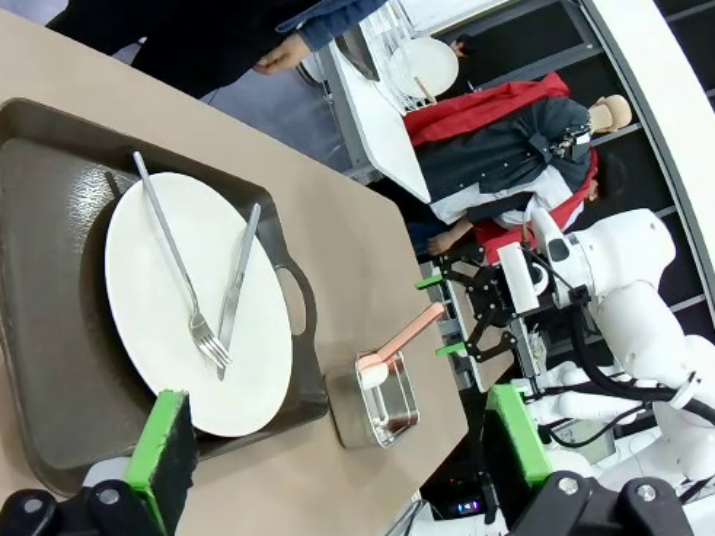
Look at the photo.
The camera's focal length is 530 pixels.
Operator: Give the depth of the spot at pixel x=594, y=38 relative to the camera. Round it.
Robot: 14 feet.
Operator: Give the depth of the spot at pixel x=638, y=109 relative to the camera. Round it.
Robot: 14 feet.
Operator: Give the depth of the spot at pixel x=629, y=28 relative to the camera. Round it.
Robot: 13 feet.
